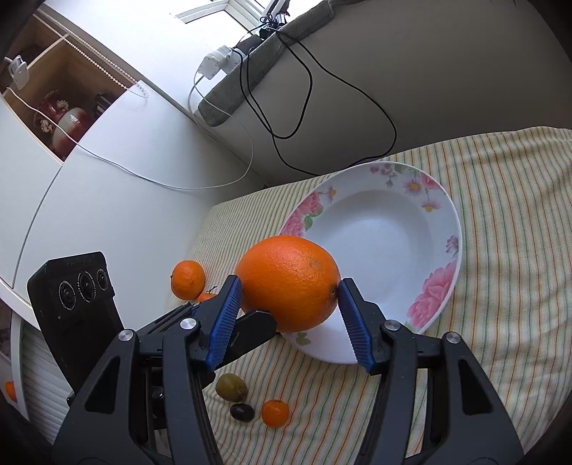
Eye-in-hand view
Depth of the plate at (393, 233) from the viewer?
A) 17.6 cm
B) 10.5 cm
A)
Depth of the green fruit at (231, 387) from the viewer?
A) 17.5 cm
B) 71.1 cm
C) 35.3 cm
A)
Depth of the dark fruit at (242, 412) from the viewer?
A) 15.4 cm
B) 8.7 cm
A)
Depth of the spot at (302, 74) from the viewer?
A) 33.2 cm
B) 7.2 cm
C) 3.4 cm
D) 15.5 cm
A)
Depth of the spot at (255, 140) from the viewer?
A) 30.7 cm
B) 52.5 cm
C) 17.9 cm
B)
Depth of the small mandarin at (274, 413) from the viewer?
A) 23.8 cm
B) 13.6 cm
B)
